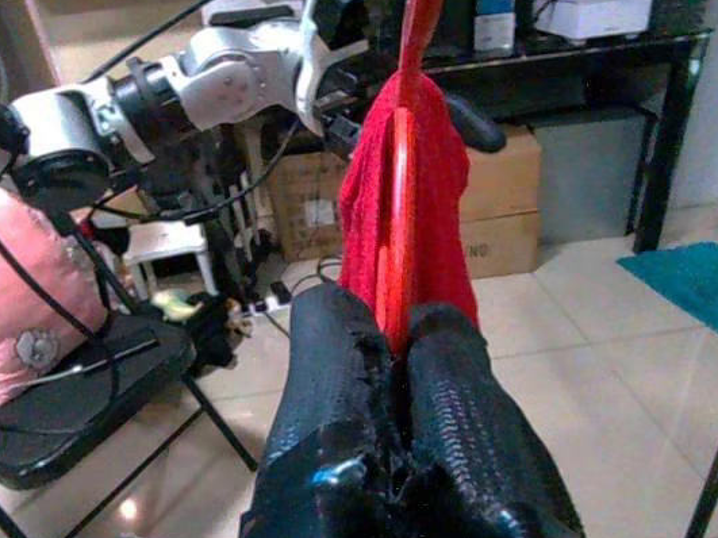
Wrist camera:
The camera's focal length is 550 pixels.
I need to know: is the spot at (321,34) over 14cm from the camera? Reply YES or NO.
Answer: YES
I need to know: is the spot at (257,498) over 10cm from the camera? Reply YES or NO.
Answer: NO
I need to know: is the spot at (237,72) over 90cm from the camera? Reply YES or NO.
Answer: NO
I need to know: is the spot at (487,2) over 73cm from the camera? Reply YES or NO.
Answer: YES
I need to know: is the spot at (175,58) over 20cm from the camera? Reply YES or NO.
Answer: YES
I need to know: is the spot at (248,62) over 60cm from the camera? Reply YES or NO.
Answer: NO
